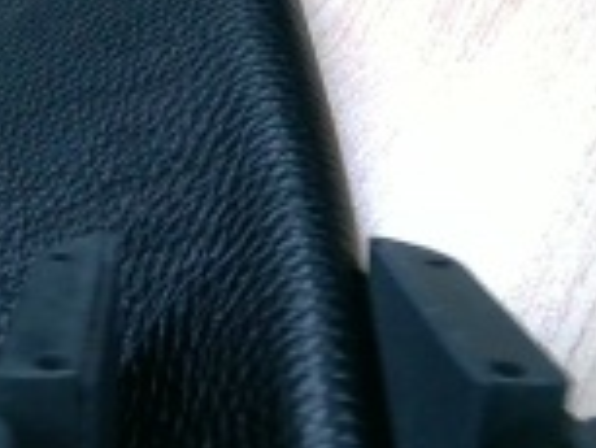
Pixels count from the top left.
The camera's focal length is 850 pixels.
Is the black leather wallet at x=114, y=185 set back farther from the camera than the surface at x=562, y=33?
No.
